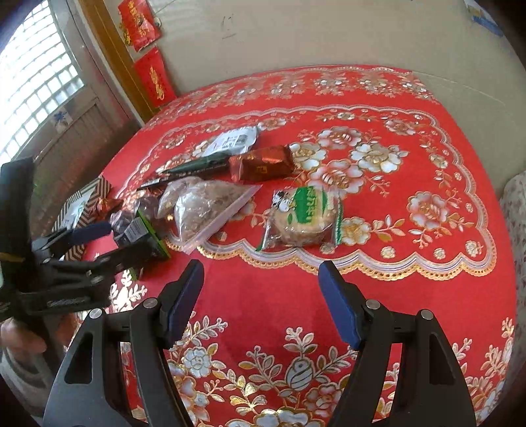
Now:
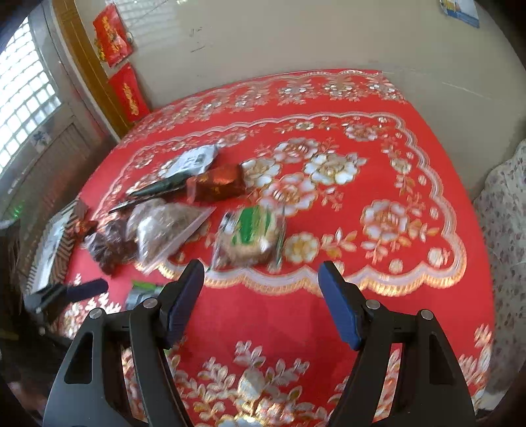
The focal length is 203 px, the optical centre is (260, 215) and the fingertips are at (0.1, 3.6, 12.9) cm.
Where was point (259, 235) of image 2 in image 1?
[317, 214]
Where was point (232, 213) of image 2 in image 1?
[285, 191]
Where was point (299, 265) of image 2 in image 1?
[352, 248]
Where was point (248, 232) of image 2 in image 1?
[305, 211]
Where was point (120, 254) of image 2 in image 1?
[150, 232]
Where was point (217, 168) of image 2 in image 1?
[263, 148]
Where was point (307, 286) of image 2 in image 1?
[362, 269]
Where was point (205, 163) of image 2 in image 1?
[248, 144]
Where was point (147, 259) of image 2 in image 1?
[187, 237]
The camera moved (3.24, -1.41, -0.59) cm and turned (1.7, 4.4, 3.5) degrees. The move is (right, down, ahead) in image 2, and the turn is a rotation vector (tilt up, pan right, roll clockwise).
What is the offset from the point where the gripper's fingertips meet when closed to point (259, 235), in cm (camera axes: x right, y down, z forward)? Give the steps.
Match in image 1: (317, 214)
Lens distortion: small
With the camera's turn undone = (317, 214) rotated by (-1.7, -4.4, -3.5) degrees = (301, 217)
Shift in x = 301 − 259 = 42 px
Pixels from centre = 301 − 260 = 41 px
Depth = (focal length × move right − pixels from centre × move ahead) ÷ shift = (203 × 3.24 − 41 × (-0.59)) ÷ 42 = (657.72 − (-24.19)) ÷ 42 = 681.91 ÷ 42 = 16.2 cm
Right of the camera = (x − centre x) × depth ÷ focal length = (259 − 260) × 16.2 ÷ 203 = -0.1 cm
Down from the camera = (y − centre y) × depth ÷ focal length = (235 − 215) × 16.2 ÷ 203 = 1.6 cm
Offset = (right, down, depth) − fingertips = (-0.1, 1.6, 16.2) − (0.1, 3.6, 12.9) = (-0.2, -2.0, 3.3) cm
Would the fingertips close on that exact spot? no
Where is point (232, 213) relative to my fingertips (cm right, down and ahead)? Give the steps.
Match in image 1: (285, 191)
Lens distortion: small
With the camera's turn undone = (285, 191) rotated by (-1.7, -4.4, -3.5) degrees = (268, 196)
Shift in x = 268 − 232 = 36 px
Pixels from centre = 268 − 260 = 8 px
Depth = (focal length × move right − pixels from centre × move ahead) ÷ shift = (203 × 3.24 − 8 × (-0.59)) ÷ 36 = (657.72 − (-4.72)) ÷ 36 = 662.44 ÷ 36 = 18.4 cm
Right of the camera = (x − centre x) × depth ÷ focal length = (232 − 260) × 18.4 ÷ 203 = -2.5 cm
Down from the camera = (y − centre y) × depth ÷ focal length = (213 − 215) × 18.4 ÷ 203 = -0.2 cm
Offset = (right, down, depth) − fingertips = (-2.5, -0.2, 18.4) − (0.1, 3.6, 12.9) = (-2.6, -3.8, 5.5) cm
Would the fingertips close on that exact spot? no
